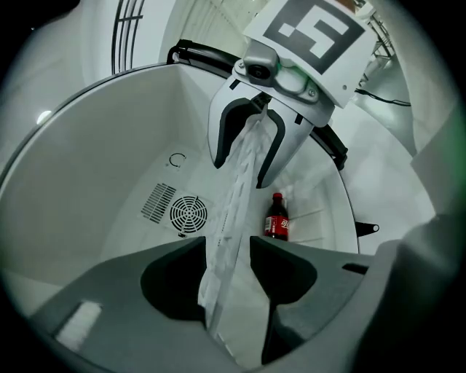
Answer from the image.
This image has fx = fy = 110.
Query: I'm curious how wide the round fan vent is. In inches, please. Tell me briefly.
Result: For the round fan vent, the width is 3.1 inches.
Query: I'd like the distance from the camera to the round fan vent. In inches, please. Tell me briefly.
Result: Relative to the camera, the round fan vent sits at a depth of 8.8 inches.
